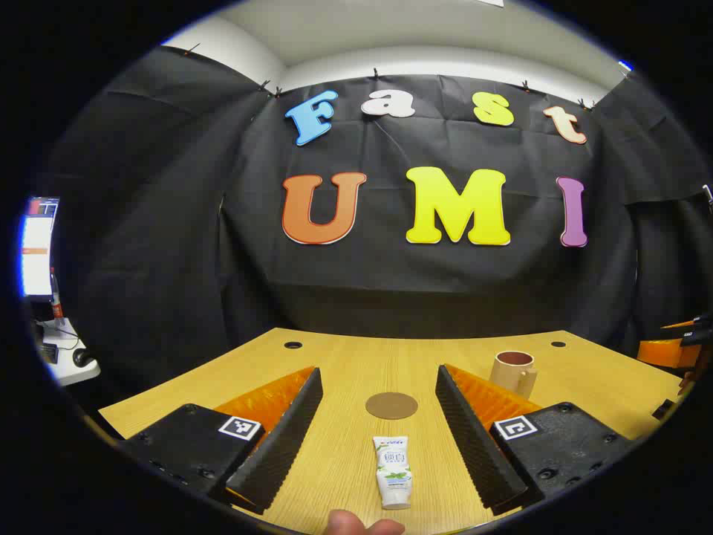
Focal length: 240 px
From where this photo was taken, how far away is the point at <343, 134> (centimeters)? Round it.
The depth is 80 cm.

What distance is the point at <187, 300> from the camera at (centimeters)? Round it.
70 cm or so.

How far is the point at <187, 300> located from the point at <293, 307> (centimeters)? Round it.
Roughly 41 cm in a straight line.

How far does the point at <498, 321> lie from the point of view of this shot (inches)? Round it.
Looks like 26 in.

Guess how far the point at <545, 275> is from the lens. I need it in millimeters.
It's about 619 mm away.

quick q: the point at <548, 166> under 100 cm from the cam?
yep

